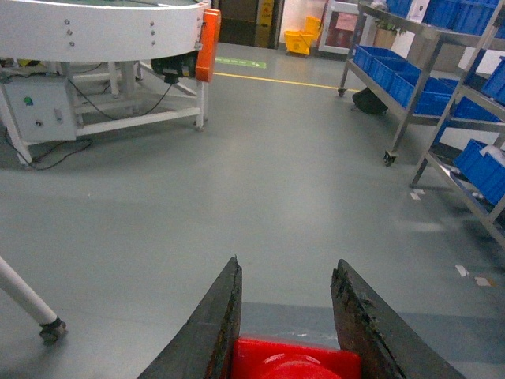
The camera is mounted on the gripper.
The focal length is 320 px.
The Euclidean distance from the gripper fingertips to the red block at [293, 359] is 32mm.
